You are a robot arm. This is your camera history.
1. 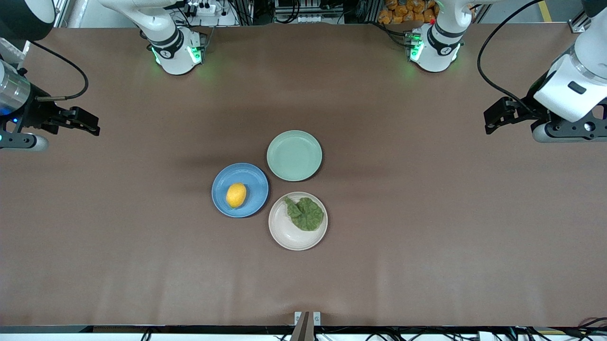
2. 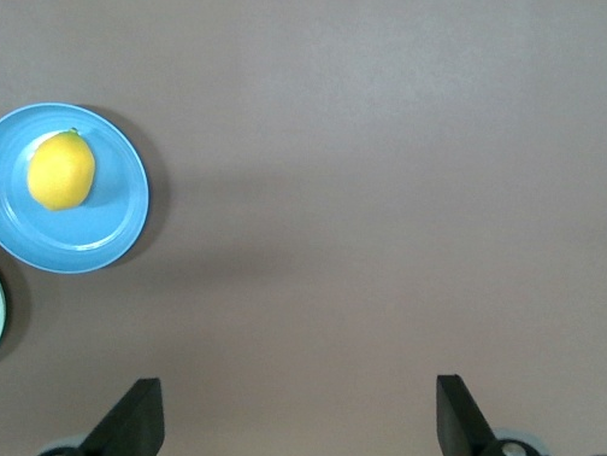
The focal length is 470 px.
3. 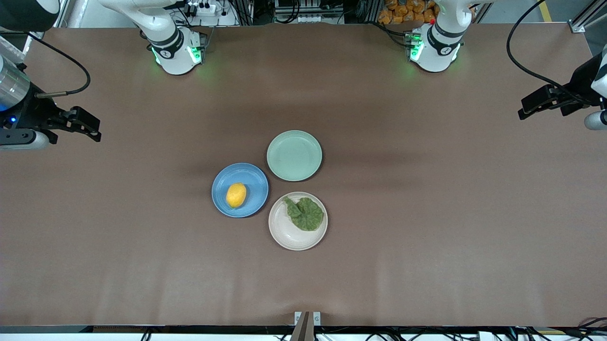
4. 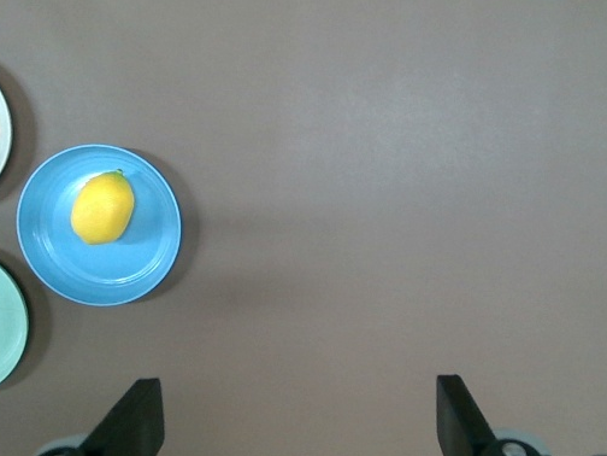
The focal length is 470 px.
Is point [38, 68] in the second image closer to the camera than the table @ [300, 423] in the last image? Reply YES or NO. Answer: YES
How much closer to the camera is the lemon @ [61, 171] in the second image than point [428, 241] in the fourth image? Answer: 8.7 cm
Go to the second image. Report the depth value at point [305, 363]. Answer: 62.2 cm
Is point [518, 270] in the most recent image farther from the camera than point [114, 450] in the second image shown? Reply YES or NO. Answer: YES
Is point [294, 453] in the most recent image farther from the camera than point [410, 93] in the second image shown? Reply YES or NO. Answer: YES
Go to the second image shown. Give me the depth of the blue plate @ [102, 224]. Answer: 57.3 cm
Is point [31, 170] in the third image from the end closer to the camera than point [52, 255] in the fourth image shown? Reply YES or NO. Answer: YES
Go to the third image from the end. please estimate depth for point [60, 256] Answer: 57.7 cm
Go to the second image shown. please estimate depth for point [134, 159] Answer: 55.2 cm
